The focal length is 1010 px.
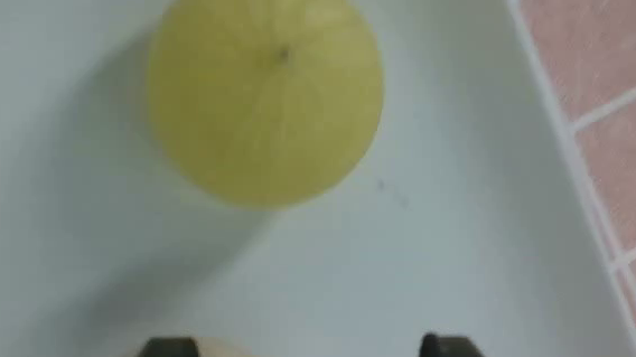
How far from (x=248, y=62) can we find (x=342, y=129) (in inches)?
0.99

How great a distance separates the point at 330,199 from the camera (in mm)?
242

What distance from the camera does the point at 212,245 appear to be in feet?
0.763

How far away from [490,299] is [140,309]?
0.089 m

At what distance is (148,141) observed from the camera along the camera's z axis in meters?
0.226

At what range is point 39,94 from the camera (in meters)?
0.217

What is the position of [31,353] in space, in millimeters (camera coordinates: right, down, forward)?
(-62, 38, 219)

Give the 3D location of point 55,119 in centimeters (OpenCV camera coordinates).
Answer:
(-5.7, -1.3, 21.9)

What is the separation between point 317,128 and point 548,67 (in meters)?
0.088

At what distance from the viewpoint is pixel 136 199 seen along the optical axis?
0.741 ft

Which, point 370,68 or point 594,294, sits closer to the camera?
point 370,68

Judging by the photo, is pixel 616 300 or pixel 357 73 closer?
pixel 357 73

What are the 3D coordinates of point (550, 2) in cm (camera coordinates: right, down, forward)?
(6.1, -4.6, 26.6)

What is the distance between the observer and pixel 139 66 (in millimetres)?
225

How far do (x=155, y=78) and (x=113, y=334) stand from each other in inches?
2.35

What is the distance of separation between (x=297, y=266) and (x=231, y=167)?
42 millimetres

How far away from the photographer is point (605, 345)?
26.2 cm

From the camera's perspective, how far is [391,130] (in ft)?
0.810

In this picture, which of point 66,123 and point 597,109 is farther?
point 597,109

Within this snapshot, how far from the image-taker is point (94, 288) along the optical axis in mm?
224

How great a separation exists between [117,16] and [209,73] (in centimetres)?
3.6
